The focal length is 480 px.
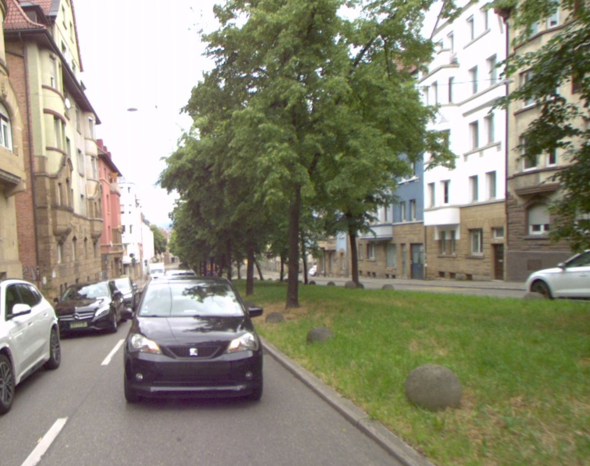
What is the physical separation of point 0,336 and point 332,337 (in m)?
5.97

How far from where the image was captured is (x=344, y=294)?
18.6 metres

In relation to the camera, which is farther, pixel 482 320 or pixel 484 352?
pixel 482 320

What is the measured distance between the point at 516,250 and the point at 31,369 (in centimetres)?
2785

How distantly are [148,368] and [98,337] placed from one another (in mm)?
8005

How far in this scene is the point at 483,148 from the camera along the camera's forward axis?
32.5m

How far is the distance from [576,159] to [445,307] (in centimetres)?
520

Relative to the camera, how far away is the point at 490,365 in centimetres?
635

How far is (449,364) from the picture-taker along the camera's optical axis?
670 cm

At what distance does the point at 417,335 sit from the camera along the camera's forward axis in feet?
30.3

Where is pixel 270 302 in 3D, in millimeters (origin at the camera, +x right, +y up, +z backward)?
(-1063, -2562, -17881)

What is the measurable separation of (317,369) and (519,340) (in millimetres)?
2977

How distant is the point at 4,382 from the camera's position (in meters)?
4.78

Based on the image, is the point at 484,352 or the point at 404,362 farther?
the point at 484,352

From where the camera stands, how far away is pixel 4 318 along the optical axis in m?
5.46

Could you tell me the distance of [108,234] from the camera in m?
44.8

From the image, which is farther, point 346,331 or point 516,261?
point 516,261

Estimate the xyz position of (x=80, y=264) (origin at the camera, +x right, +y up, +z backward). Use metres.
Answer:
(-14.54, -1.99, -29.99)

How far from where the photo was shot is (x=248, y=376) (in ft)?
17.4

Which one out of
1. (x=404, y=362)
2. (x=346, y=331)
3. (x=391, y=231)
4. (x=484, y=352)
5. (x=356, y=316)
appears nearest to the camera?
(x=404, y=362)

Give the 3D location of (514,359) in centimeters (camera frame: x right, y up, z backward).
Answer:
(252, -158, -662)

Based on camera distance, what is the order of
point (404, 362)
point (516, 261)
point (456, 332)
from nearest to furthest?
point (404, 362) → point (456, 332) → point (516, 261)

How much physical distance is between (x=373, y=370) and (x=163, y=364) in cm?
277
